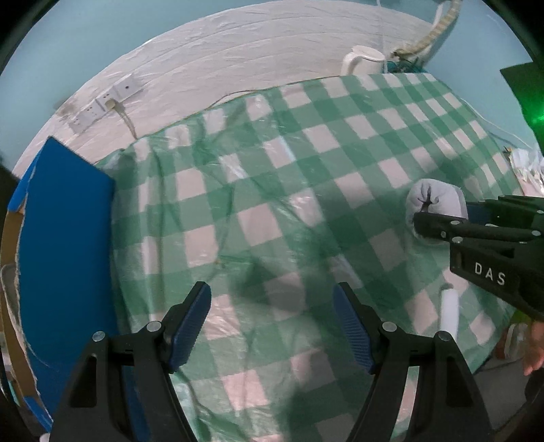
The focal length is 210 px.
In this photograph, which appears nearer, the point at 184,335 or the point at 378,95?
the point at 184,335

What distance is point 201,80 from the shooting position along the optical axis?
570mm

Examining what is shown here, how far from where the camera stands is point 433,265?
0.522 ft

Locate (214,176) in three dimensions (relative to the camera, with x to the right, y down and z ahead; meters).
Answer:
(-0.057, -0.053, 0.200)

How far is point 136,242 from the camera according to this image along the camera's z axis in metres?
0.170

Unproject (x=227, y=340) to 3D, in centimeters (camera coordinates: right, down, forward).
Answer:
(-3.5, 9.1, 15.1)

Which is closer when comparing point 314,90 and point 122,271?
point 122,271

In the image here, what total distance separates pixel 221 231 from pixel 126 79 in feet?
2.311

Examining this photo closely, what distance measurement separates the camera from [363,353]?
0.066 metres

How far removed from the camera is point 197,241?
180mm

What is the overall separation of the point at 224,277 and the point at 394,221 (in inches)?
6.66

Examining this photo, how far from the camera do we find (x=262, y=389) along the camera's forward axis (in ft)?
0.440

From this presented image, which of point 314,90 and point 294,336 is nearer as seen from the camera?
point 294,336

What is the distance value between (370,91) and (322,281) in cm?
25.9

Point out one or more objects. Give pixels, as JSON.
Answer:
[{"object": "blue-lidded cardboard box", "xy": [64, 238]}]

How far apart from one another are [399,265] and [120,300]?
10.51 inches

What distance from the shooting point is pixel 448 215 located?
11.2cm

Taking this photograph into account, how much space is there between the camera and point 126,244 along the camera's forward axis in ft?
0.554
